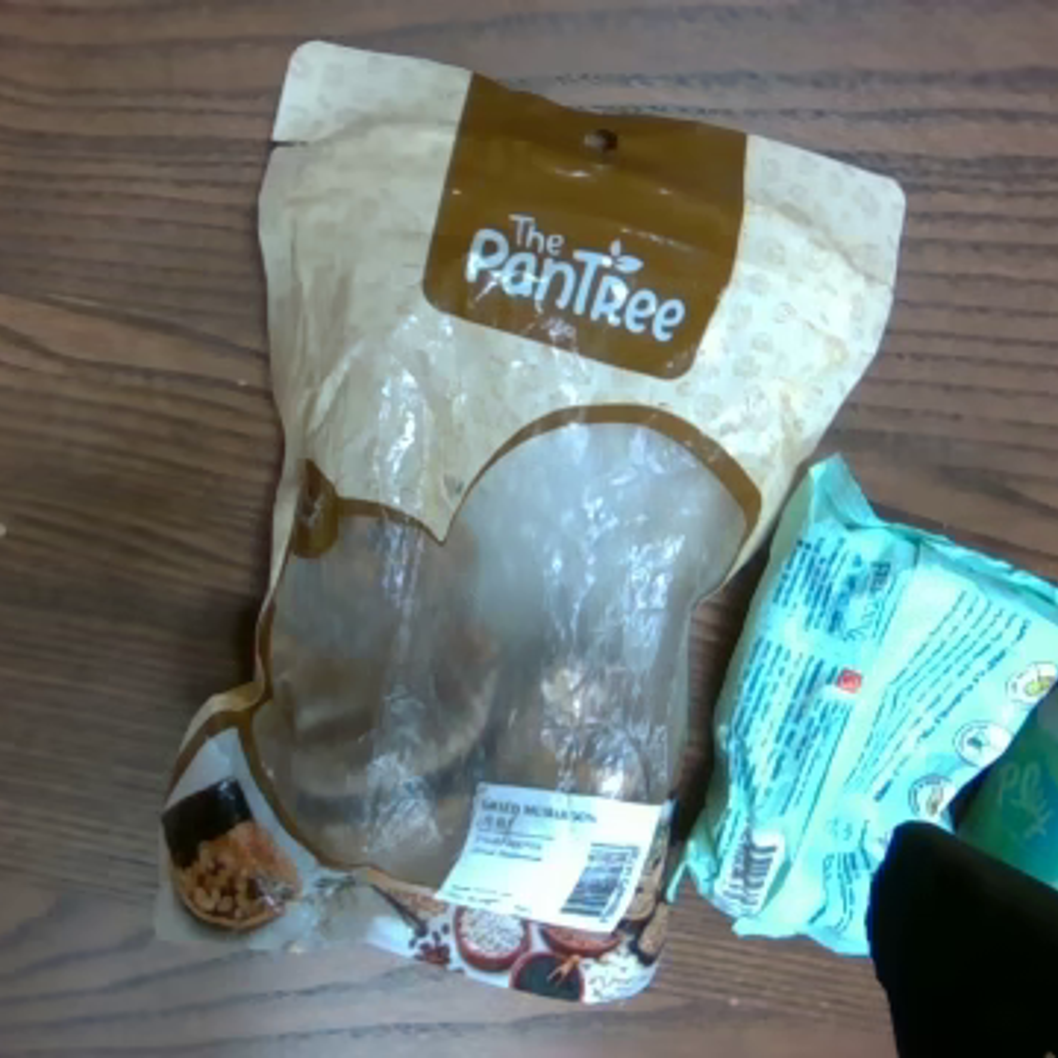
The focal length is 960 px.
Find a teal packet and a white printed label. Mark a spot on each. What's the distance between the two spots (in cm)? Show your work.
Teal packet: at (909, 642), depth ~ 22.5 cm
White printed label: at (551, 862), depth ~ 23.0 cm
Gap in the image plane ~ 10.0 cm
Depth gap = 23.0 - 22.5 = 0.5 cm
Total distance = sqrt(gap in the image plane**2 + depth gap**2) = sqrt(10.0**2 + 0.5**2) = 10.0 cm
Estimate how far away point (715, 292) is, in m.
0.221
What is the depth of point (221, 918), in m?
0.230
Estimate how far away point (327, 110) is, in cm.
22.9
